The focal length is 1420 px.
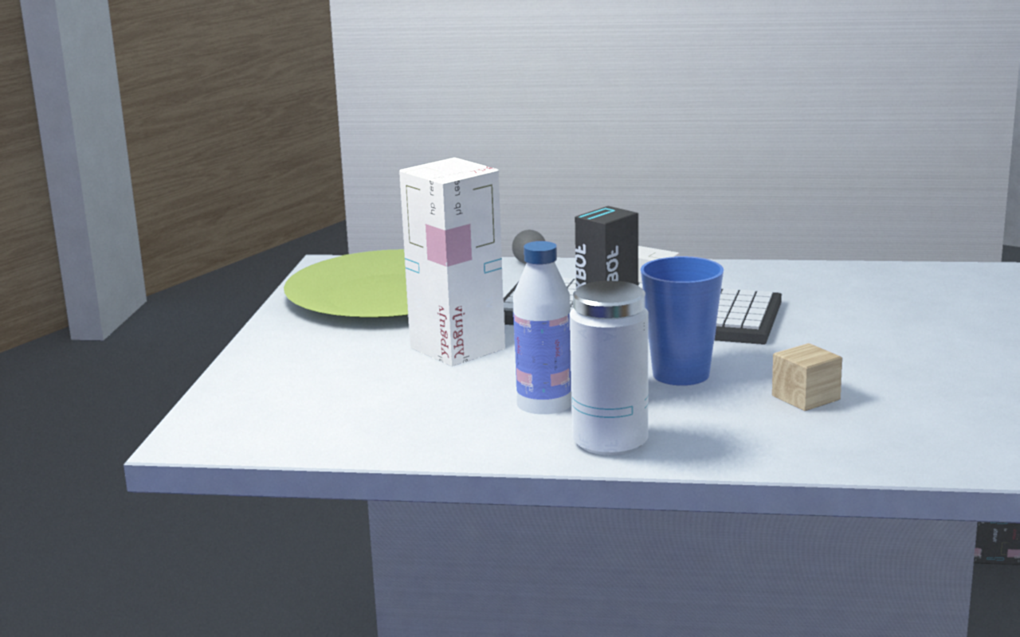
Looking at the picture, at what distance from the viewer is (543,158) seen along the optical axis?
1.988 meters

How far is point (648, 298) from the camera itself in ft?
4.470

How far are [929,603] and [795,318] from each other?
811 mm

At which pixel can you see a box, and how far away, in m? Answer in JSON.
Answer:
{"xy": [453, 259], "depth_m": 1.411}

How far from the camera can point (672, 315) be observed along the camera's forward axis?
1349mm

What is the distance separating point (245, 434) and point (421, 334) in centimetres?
24.2

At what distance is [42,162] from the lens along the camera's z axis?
4.057m

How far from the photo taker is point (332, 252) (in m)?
4.833

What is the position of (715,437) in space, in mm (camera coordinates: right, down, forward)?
(183, 106, 1269)

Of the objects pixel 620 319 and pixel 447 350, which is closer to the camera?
pixel 620 319

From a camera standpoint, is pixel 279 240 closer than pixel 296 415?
No

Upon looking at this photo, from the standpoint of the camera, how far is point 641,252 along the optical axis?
1677 millimetres

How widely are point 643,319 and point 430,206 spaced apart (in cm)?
29.5

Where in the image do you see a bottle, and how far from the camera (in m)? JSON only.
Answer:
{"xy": [542, 334], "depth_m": 1.300}

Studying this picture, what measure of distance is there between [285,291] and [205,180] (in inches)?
121.36

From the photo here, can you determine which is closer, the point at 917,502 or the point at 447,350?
the point at 917,502

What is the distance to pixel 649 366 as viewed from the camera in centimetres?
142.9

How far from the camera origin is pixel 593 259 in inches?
51.15

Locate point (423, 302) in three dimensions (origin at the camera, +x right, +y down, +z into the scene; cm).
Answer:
(-8.8, -1.6, 145.6)
